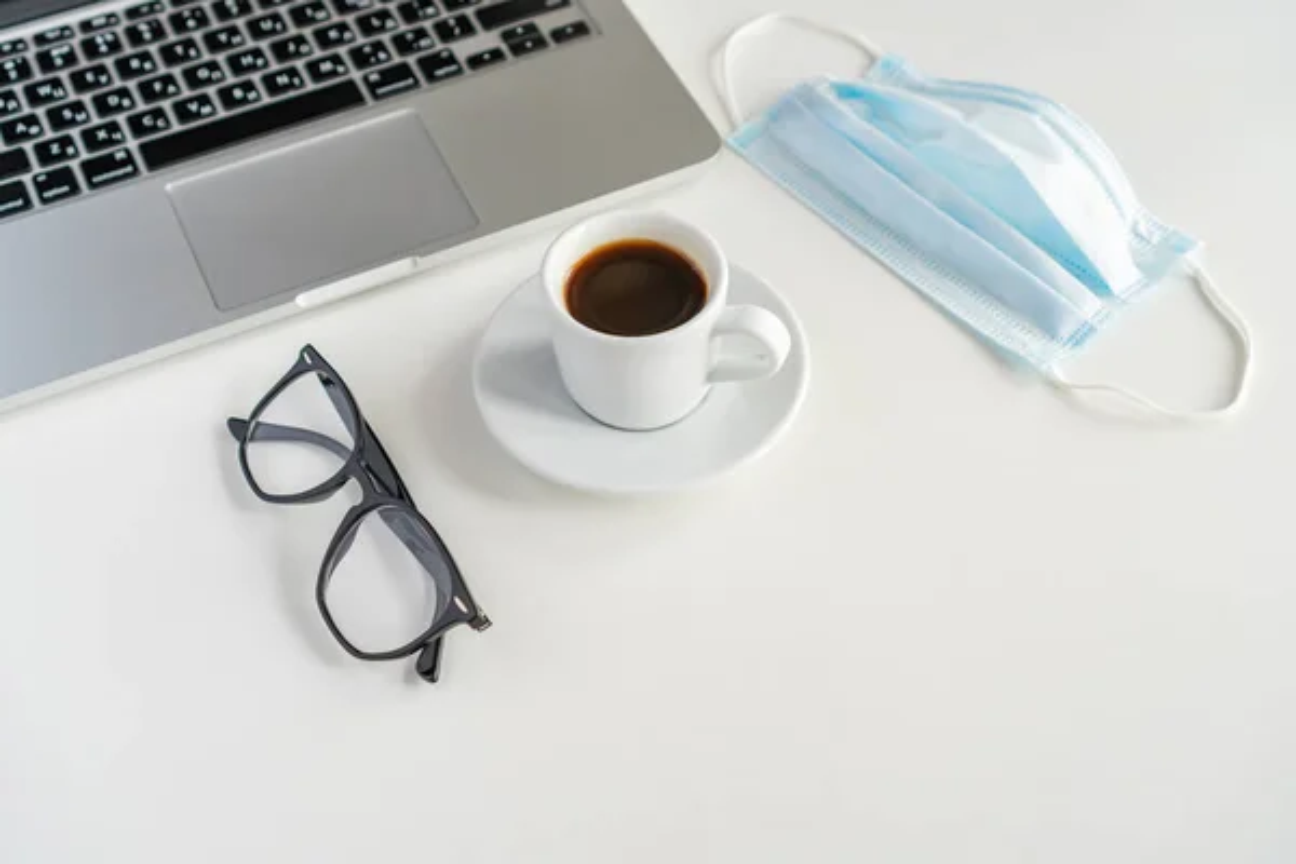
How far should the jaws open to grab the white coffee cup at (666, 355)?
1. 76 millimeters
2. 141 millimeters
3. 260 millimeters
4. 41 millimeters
1
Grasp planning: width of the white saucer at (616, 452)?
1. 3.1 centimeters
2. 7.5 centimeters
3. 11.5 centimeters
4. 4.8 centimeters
3
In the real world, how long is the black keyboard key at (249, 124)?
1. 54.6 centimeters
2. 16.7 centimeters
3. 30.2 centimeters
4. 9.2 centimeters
4
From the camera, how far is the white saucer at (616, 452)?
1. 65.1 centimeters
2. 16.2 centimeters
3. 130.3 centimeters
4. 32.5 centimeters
1
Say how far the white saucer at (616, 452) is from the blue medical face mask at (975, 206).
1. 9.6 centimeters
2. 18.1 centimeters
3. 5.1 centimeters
2
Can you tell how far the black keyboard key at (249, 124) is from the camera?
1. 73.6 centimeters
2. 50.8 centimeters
1
